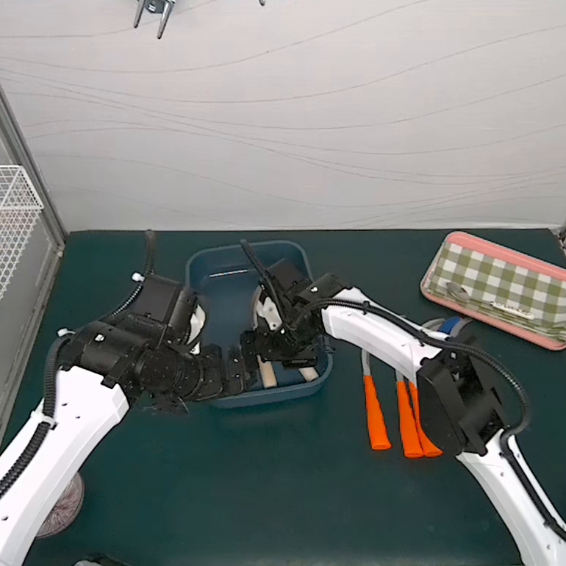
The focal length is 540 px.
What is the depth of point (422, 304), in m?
1.12
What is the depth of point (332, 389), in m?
0.98
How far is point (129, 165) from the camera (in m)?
1.12
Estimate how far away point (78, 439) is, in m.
0.47
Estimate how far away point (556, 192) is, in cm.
119.2
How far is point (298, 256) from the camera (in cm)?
110.9
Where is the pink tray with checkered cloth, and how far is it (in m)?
(528, 297), 1.120 m
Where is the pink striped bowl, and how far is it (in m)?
(68, 506), 0.836 m
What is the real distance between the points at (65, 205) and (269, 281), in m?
0.62
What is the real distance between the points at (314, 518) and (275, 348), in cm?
27.2
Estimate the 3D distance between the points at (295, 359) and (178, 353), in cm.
30.2
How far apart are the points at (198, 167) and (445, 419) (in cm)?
74.6
